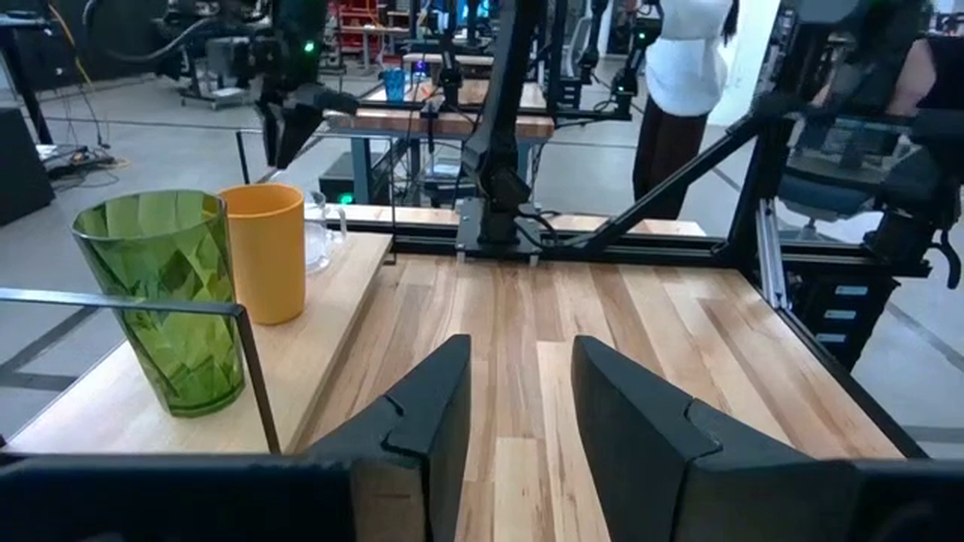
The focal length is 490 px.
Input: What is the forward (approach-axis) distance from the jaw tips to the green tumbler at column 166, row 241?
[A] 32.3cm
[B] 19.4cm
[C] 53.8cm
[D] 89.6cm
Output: B
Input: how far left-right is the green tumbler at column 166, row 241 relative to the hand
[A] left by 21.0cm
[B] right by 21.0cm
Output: A
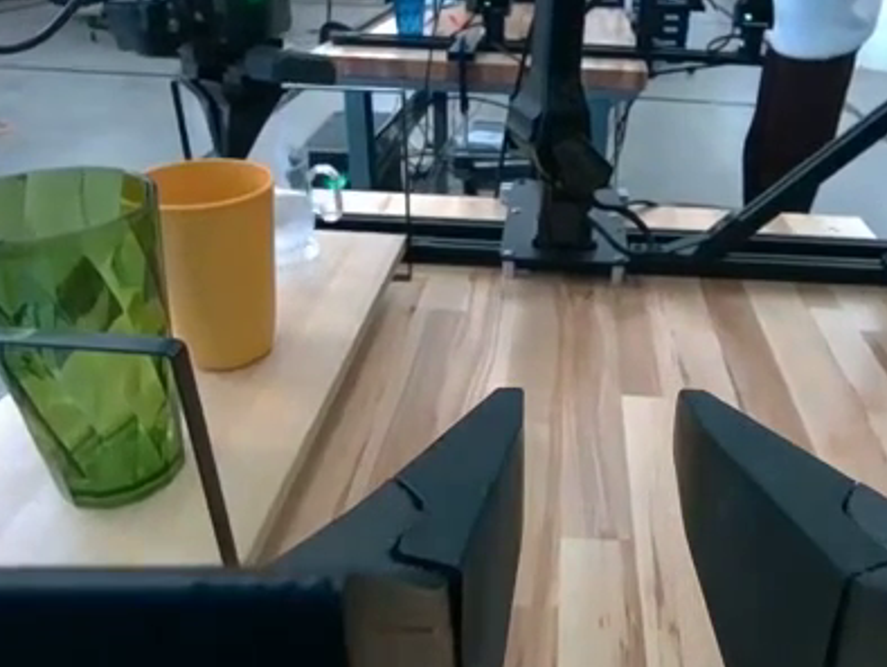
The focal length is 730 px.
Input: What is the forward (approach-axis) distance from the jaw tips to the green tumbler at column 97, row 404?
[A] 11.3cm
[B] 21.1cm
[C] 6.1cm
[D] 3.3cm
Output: B
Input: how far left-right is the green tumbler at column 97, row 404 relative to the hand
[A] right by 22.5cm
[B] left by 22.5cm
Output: B
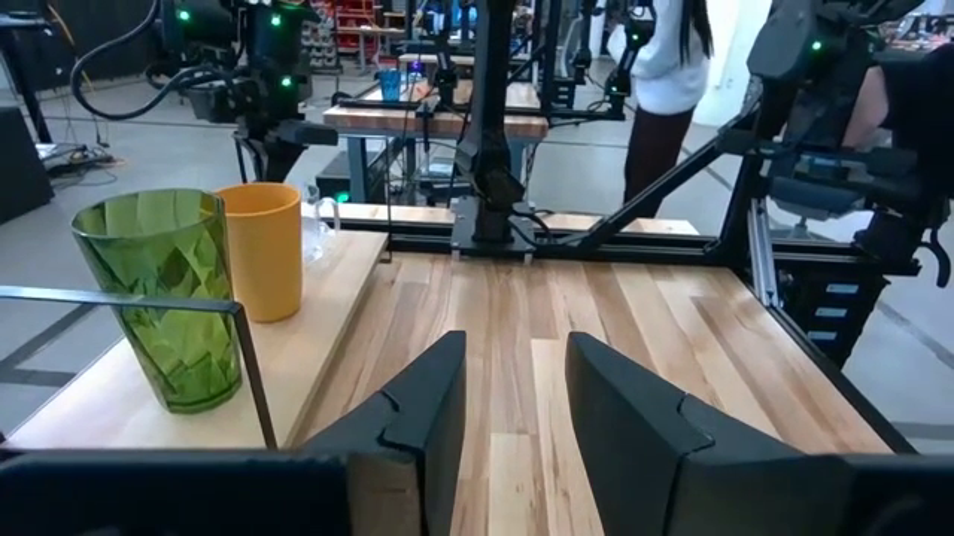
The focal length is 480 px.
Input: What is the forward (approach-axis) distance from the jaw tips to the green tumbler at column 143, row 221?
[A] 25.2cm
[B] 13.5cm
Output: A
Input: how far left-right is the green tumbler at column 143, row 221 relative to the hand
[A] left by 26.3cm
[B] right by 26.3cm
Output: A
